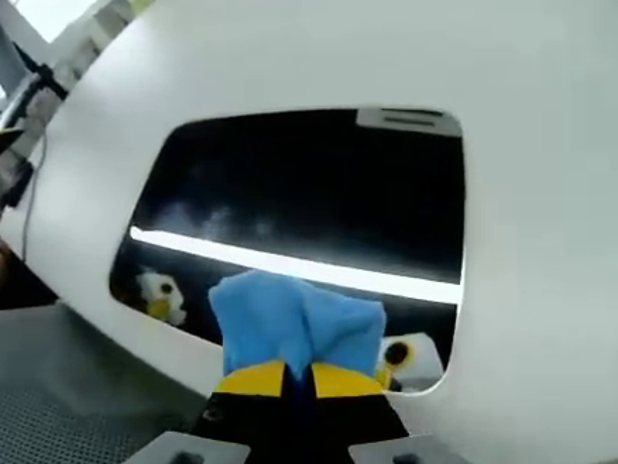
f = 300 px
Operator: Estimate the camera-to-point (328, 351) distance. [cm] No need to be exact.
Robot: 11
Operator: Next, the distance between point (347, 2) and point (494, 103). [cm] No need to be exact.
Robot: 22
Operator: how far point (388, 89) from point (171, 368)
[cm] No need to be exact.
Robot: 23
